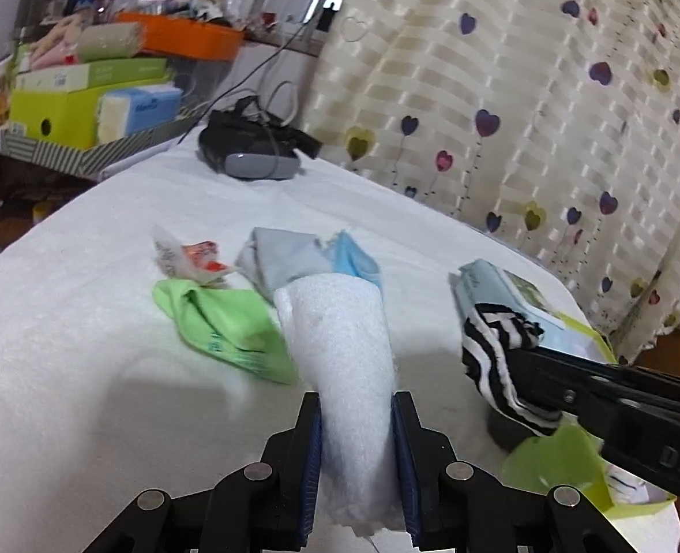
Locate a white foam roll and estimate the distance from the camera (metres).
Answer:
[342, 333], 0.124 metres

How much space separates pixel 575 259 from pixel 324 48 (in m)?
0.85

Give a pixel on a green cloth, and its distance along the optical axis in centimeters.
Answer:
[222,328], 21.8 centimeters

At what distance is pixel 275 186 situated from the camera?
46.7 cm

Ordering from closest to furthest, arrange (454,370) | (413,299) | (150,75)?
(454,370) → (413,299) → (150,75)

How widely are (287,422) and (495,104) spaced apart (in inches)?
30.94

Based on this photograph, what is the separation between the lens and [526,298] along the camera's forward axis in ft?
0.99

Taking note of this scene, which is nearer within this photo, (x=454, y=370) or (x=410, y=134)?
(x=454, y=370)

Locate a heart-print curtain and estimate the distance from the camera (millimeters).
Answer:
(558, 90), 600 millimeters

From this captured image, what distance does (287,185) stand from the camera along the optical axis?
0.48 meters

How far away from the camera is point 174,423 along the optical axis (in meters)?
0.17

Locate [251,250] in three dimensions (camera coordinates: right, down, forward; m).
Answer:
(-0.072, -0.022, 0.286)

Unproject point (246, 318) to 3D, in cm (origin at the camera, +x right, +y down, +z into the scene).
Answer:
(-6.4, 2.8, 23.6)

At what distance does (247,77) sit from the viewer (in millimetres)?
738

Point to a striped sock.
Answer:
(493, 345)

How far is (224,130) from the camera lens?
423mm

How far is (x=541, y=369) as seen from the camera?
123 millimetres

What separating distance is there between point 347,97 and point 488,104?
1.070 ft

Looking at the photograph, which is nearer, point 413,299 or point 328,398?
point 328,398

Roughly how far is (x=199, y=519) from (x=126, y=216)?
1.047 ft

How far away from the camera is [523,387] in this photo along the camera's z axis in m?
0.13
